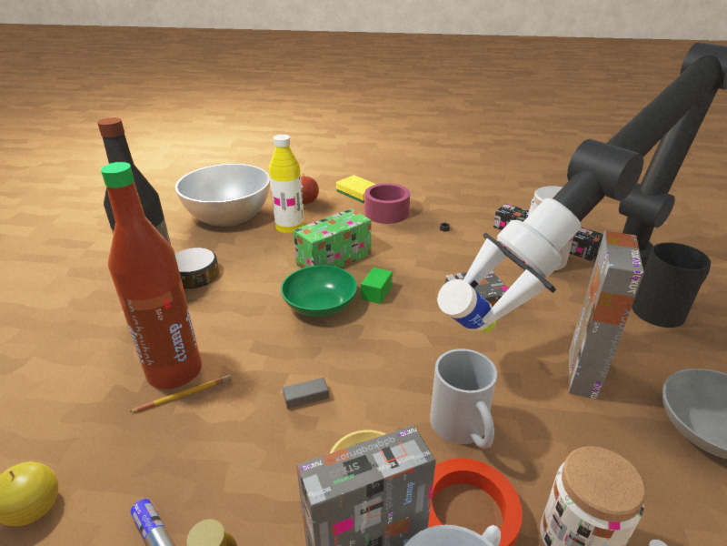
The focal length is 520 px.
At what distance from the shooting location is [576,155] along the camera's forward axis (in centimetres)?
63.5

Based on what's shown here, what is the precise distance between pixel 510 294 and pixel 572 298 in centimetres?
28.3

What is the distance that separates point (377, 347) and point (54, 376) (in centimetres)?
45.4

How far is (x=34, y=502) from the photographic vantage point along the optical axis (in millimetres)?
517

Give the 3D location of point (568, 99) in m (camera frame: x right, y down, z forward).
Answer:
(0.723, -0.611, 1.819)

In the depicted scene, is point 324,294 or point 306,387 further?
point 324,294

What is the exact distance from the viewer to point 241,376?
714 millimetres

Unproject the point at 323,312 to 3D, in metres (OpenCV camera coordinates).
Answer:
(-0.060, 0.060, 0.784)

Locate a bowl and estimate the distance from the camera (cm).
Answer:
(319, 290), 87.3 cm

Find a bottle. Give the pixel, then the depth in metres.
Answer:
(285, 187), 0.987 metres

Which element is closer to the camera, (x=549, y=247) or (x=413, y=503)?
(x=413, y=503)

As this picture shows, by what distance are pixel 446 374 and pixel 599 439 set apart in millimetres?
198

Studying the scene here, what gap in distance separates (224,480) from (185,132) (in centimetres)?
122.9

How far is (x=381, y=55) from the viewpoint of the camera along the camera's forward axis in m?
2.443

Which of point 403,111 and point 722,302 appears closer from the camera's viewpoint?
point 722,302

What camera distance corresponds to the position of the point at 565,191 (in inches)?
24.92

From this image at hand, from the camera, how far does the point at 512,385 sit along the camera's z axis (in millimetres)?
698

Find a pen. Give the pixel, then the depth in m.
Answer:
(182, 393), 0.680 m

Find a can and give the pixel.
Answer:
(197, 267)

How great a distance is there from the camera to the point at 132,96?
1879 mm

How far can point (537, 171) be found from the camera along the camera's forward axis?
1296 millimetres
